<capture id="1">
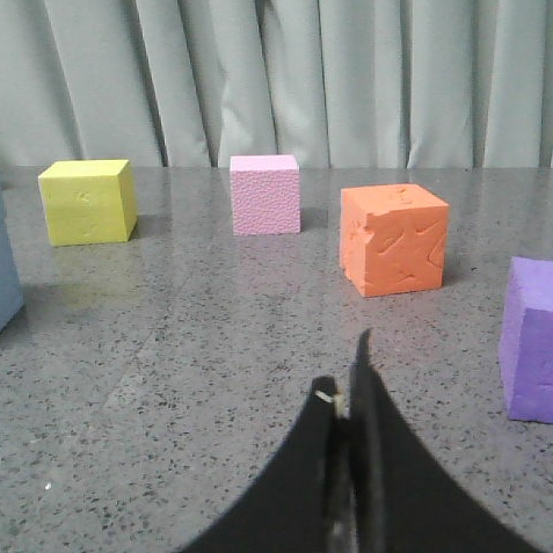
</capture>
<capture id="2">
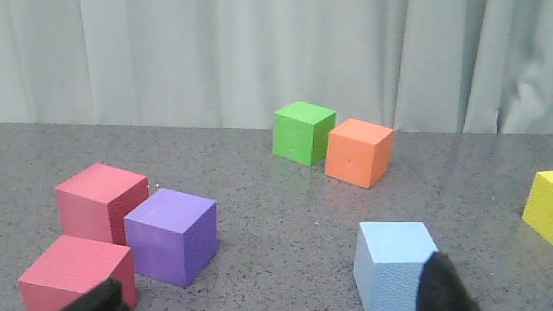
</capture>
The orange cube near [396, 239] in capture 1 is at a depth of 382 mm.
